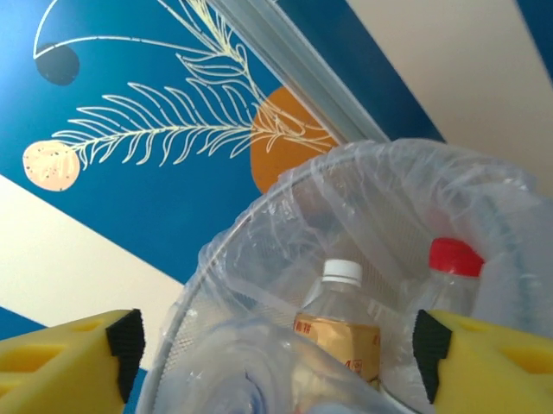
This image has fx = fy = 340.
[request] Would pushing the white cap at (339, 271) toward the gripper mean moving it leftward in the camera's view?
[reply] yes
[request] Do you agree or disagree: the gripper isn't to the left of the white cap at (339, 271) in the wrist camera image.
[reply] disagree
